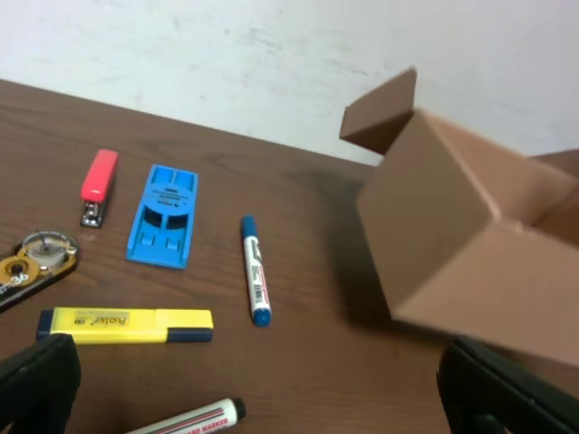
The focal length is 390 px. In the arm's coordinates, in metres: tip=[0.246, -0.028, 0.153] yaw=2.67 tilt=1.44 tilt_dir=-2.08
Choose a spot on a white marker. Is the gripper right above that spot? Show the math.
White marker: at (255, 267)
Where the gripper would land: below the image
Error right in the image ≈ 0.044 m
Error up in the image ≈ 0.210 m
Image right, in the arm's axes = (cos(yaw), sin(yaw)) = (cos(2.67), sin(2.67)) = (-0.891, 0.454)
Image up, in the arm's axes = (-sin(yaw), cos(yaw)) = (-0.454, -0.891)
Move = error right × image right + error up × image up = 0.044 × (-0.891, 0.454) + 0.210 × (-0.454, -0.891) = (-0.135, -0.167) m
Target = tip + move = (0.246, -0.028) + (-0.135, -0.167) = (0.111, -0.195) m
Distance to move = √((-0.135)² + (-0.167)²) = 0.215 m
Lined up (within 0.02 m)? 0.215 ≥ 0.02, so no
